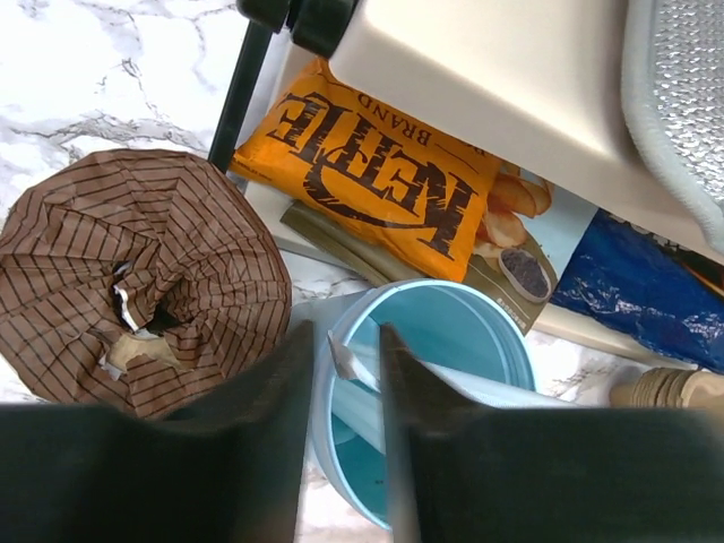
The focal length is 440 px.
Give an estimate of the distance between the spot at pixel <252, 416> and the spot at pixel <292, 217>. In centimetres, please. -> Close to 23.1 cm.
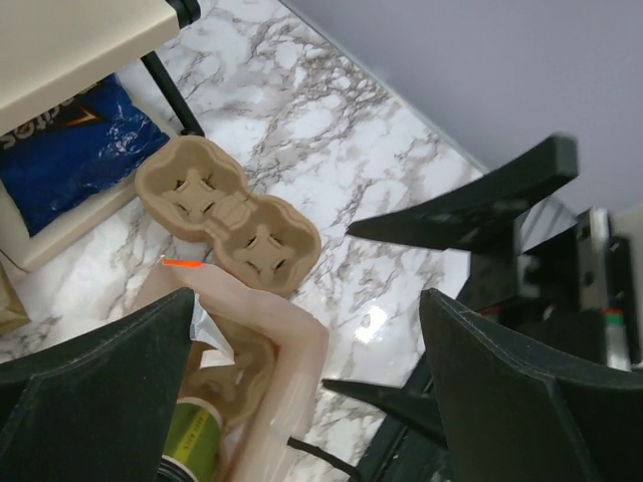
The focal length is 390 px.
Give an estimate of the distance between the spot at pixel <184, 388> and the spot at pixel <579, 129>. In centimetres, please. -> Close to 62.1 cm.
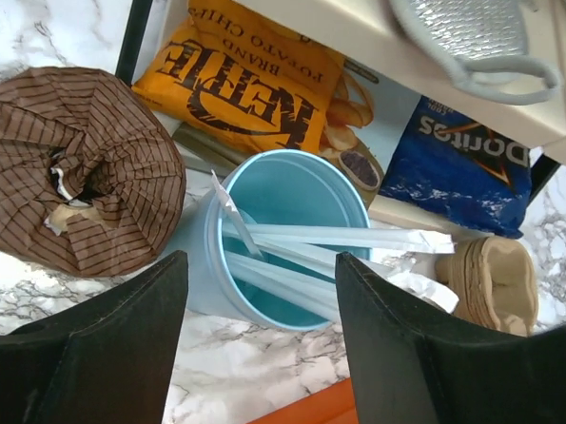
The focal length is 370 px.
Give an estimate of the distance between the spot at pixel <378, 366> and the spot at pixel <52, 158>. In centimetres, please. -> Close to 19.3 cm.
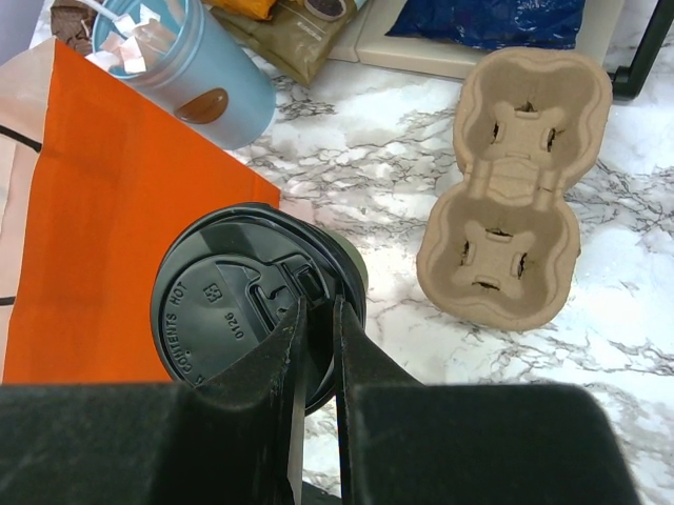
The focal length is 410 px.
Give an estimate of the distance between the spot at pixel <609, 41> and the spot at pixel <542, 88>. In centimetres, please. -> Close to 8.0 cm.
